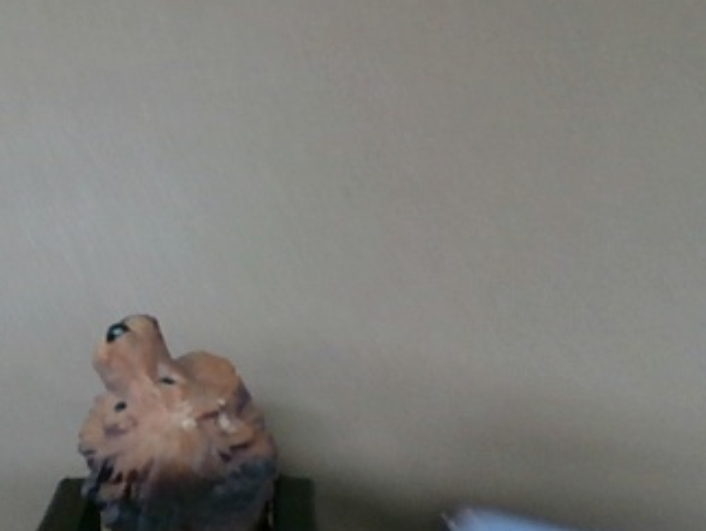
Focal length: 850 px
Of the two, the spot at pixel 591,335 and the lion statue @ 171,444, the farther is the spot at pixel 591,335.
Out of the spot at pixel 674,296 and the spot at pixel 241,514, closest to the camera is the spot at pixel 241,514.
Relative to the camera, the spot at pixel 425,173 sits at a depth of 8.8 in.
